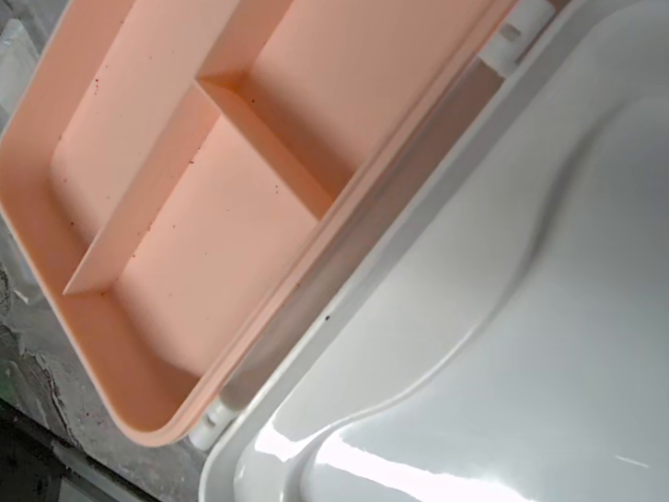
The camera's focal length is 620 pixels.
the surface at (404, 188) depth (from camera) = 19.5 centimeters
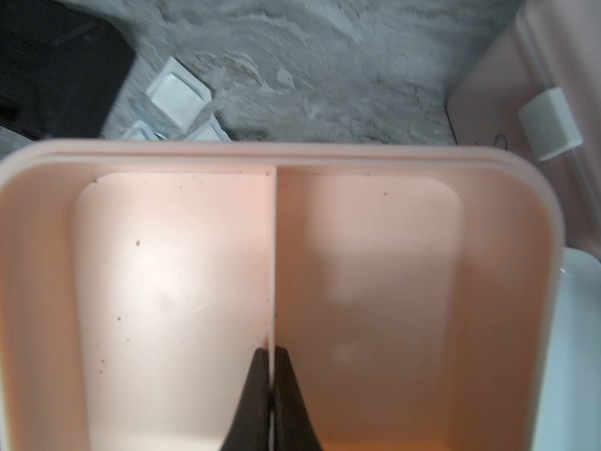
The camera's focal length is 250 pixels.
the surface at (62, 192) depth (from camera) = 8.1 centimeters
